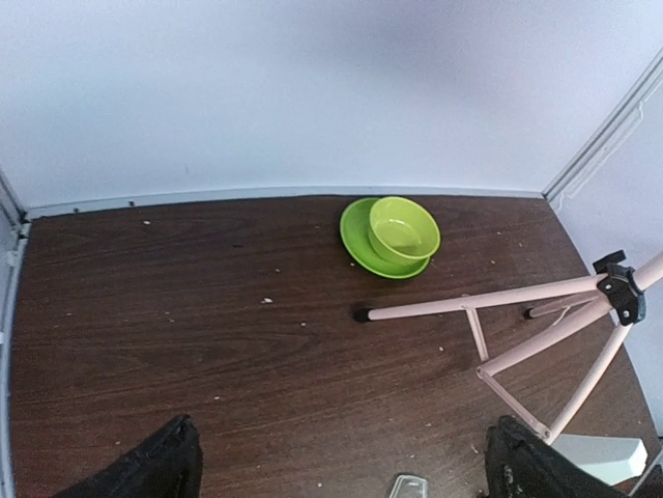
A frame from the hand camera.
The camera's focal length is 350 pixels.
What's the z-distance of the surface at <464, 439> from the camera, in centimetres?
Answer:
41.0 centimetres
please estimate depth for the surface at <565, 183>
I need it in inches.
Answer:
30.8 inches
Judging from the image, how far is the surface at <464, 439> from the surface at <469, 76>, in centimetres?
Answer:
53.3 centimetres
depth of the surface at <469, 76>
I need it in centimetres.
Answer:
46.9 centimetres
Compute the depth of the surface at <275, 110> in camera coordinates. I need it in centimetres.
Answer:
44.1 centimetres
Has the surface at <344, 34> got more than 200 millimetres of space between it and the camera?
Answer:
Yes
